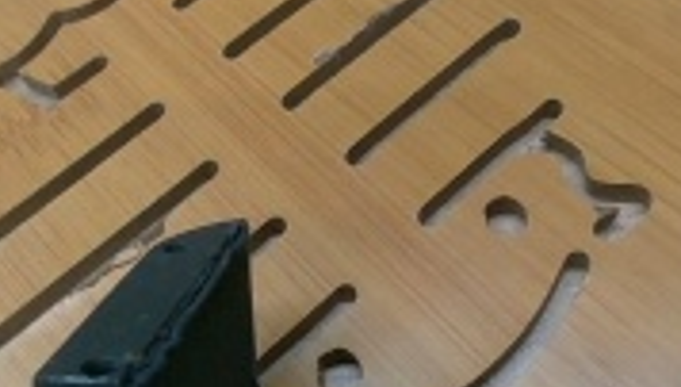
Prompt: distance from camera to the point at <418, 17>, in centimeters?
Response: I'd say 14.1 centimeters.

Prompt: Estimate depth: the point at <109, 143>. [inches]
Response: Estimated at 5.5 inches.

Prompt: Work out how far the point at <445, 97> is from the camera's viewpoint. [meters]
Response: Looks like 0.132 meters.

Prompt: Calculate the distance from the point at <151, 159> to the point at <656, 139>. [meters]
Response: Straight line: 0.078 meters.

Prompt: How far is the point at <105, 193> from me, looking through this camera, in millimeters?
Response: It's about 133 millimeters away.

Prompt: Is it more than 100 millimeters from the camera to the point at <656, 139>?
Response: yes

